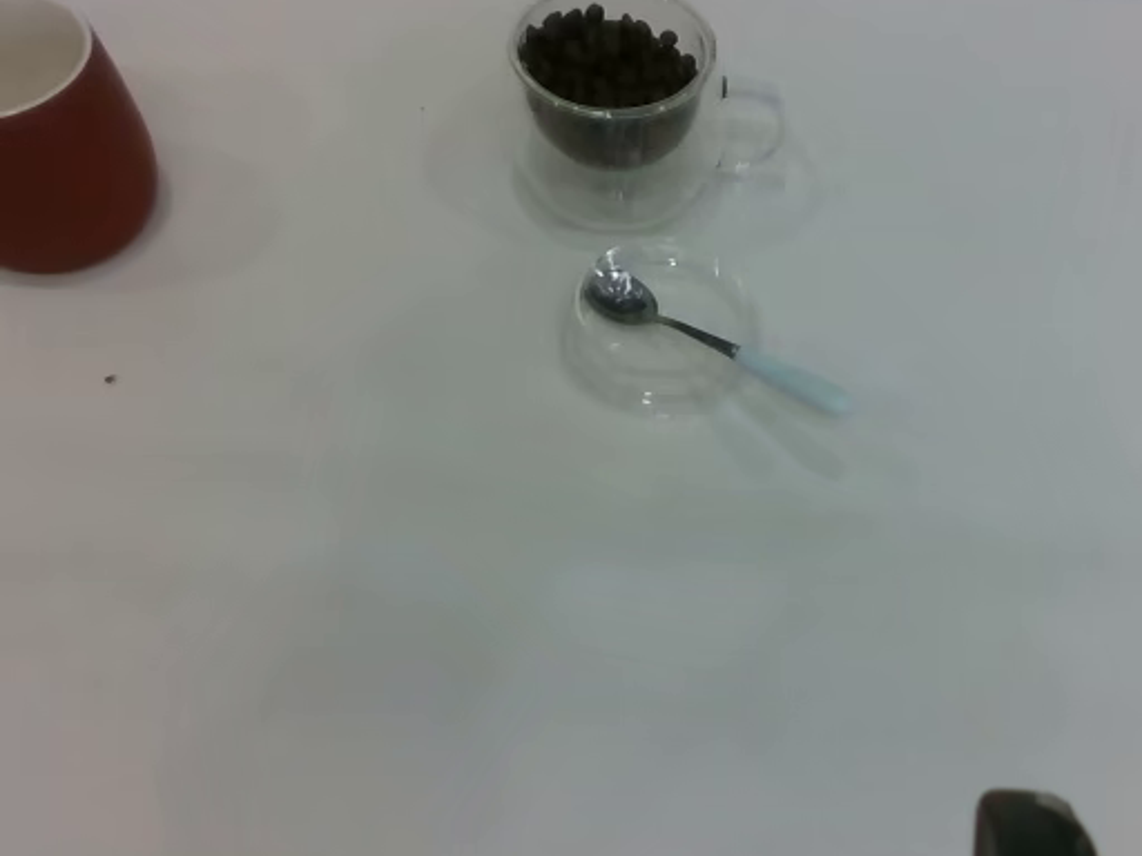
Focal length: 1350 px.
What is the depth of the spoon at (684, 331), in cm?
59.7
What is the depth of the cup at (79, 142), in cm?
55.2
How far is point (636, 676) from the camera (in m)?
0.503
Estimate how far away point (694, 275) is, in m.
0.607
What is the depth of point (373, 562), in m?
0.520
